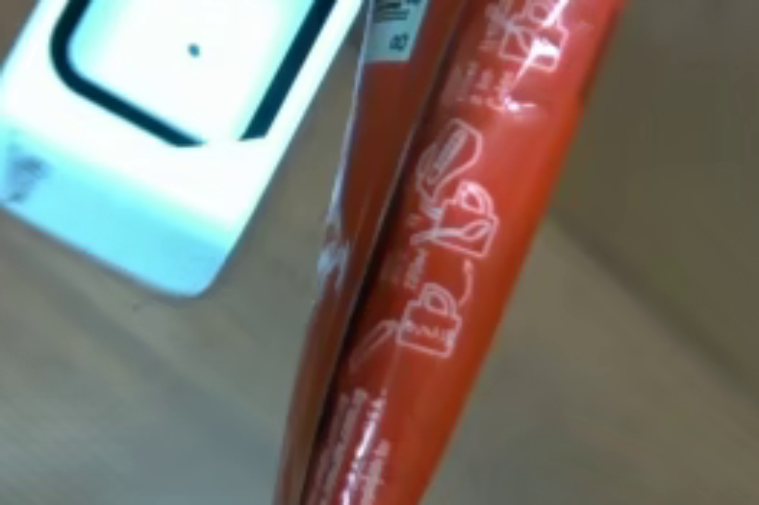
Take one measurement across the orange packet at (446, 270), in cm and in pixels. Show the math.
True size: about 1.2 cm
Edges: (381, 245), (507, 294)
Size in the image = sqrt((507 - 381)^2 + (294 - 245)^2) = 135 px
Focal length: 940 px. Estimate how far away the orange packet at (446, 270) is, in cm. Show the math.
Distance from the camera = focal length * true size / size in the image = 940 * 1.2 / 135 = 8.4 cm
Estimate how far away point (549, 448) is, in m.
0.38
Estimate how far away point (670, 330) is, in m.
0.41
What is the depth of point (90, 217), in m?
0.32
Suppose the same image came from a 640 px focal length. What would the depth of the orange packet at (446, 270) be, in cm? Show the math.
Distance from the camera = focal length * true size / size in the image = 640 * 1.2 / 135 = 5.7 cm
